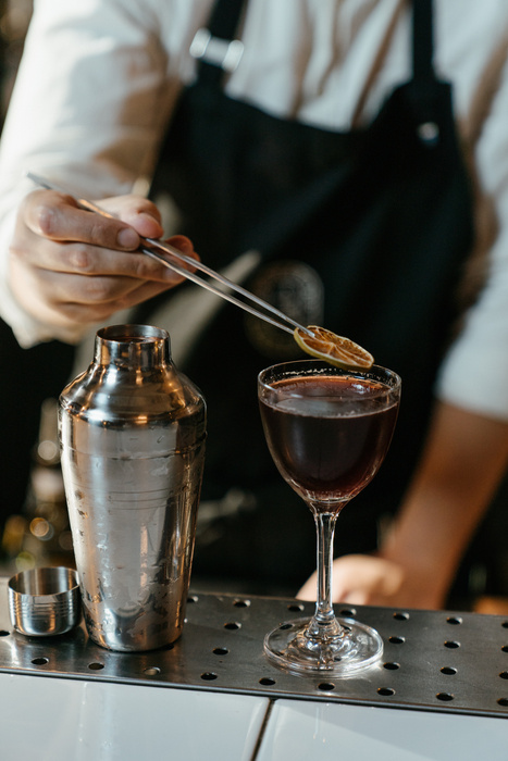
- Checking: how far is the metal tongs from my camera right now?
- 757 millimeters from the camera.
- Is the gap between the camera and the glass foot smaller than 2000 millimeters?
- yep
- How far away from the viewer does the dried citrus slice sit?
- It's 727 millimeters away.
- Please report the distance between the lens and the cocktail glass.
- Its depth is about 702 millimeters.
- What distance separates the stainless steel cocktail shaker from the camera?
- The depth is 685 millimeters.
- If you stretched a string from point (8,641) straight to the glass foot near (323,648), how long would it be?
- ~175 millimeters
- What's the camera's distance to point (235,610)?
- About 773 millimeters.
